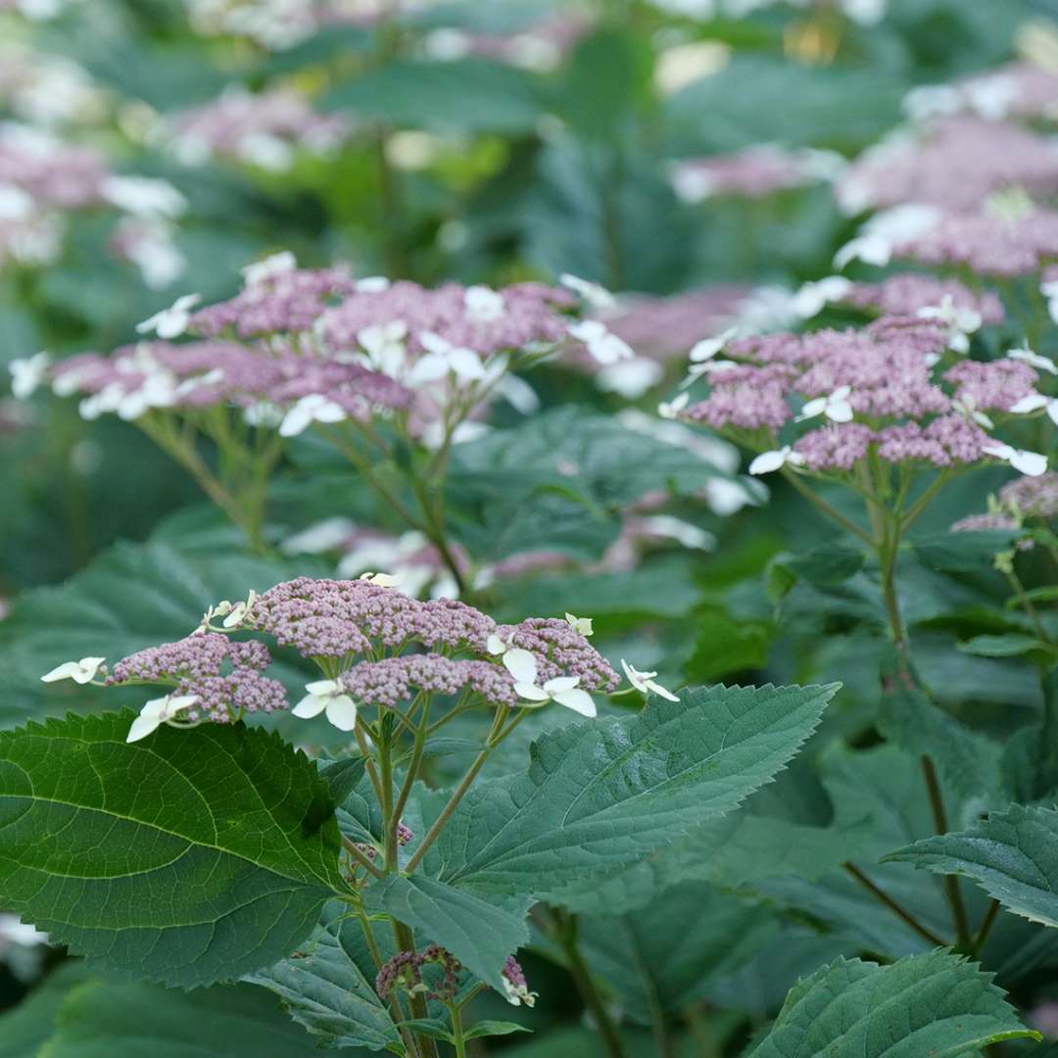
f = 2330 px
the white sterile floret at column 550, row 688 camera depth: 0.551 m
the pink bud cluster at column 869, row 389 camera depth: 0.662 m
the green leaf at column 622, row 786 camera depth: 0.568 m
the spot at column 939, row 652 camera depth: 0.851 m
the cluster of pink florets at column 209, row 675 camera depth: 0.545 m
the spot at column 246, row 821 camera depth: 0.559 m
